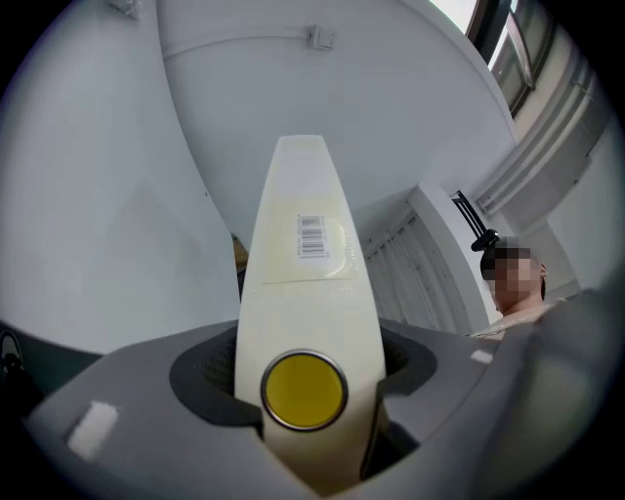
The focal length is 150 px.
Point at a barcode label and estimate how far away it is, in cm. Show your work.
Pixel: (311, 227)
Edges: (298, 238), (326, 236)
Size in the image = √((326 - 298)² + (238 - 236)²) = 28 px
Actual size ≈ 2.0 cm
Distance from the camera = focal length · actual size / size in the image = 150 · 2.0 / 28 = 10.7 cm
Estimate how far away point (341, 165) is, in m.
0.79
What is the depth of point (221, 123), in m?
0.41
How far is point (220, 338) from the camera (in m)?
0.07
